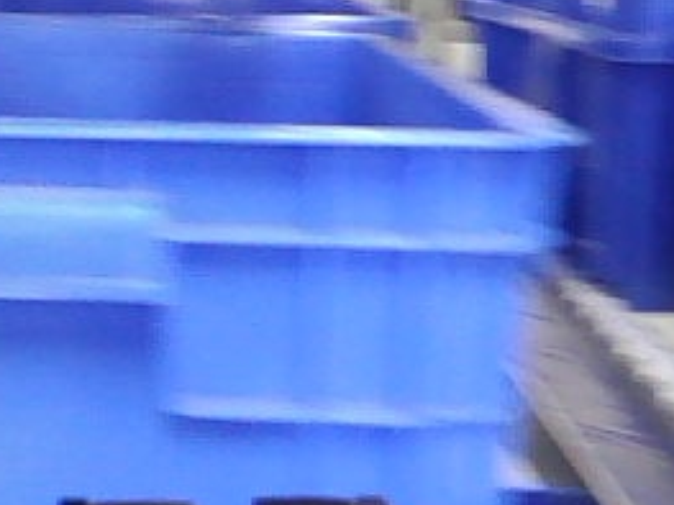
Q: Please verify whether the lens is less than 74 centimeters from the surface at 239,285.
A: Yes
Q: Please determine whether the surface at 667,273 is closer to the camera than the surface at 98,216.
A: No
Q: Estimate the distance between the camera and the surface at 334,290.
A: 34.5 centimeters.
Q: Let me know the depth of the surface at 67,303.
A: 33.9 centimeters from the camera.
